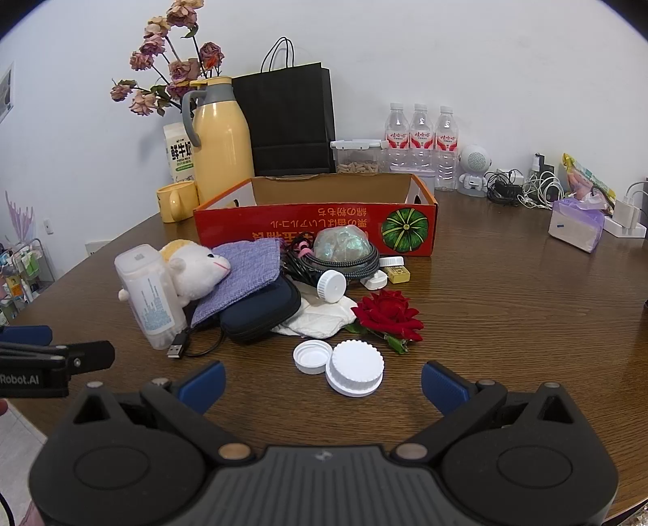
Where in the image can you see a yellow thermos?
[221, 145]

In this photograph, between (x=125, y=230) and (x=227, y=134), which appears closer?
(x=227, y=134)

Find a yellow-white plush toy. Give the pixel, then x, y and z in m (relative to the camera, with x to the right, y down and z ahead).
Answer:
(198, 266), at (-0.119, -0.024, 0.265)

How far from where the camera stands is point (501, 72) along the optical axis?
1.745ft

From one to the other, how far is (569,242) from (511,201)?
0.247 metres

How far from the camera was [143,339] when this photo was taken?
0.265 m

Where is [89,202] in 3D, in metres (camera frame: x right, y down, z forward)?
(-1.057, -0.404, 1.003)

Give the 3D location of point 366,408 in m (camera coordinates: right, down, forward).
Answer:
(0.028, 0.079, 0.192)

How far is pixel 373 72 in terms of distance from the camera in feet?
2.043

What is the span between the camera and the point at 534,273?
330mm

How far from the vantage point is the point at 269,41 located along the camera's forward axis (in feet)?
2.000

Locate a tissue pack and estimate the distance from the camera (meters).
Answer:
[575, 225], 0.387 meters

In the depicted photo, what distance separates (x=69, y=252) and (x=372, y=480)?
183.7 cm

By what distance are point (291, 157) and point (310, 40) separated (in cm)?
35.9

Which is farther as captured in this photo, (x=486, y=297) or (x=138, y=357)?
(x=486, y=297)

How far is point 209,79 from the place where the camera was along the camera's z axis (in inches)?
19.50

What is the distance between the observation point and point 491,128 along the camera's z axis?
62.8cm

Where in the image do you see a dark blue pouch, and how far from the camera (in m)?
[263, 311], 0.243 m

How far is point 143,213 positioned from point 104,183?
265 mm

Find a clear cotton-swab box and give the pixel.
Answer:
(148, 295)

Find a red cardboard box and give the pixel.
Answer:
(315, 226)

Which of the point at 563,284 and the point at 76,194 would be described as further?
the point at 76,194

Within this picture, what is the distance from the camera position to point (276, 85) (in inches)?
23.51
